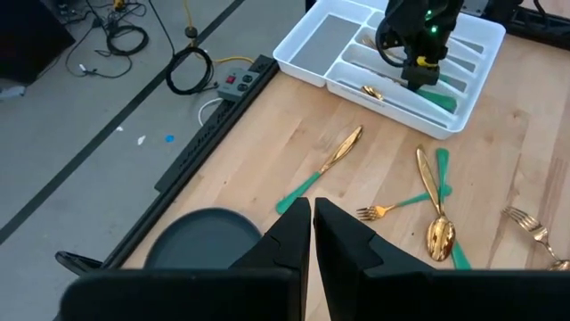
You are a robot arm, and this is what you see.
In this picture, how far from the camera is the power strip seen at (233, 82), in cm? Looks like 95.2 centimeters.
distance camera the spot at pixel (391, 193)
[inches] I'd estimate 19.5 inches.
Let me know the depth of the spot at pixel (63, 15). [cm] Approximately 223.9 centimeters.
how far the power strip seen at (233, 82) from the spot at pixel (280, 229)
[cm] Approximately 93.6 centimeters.
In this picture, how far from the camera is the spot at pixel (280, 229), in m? 0.077 meters or so.
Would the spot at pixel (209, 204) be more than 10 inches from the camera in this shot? yes
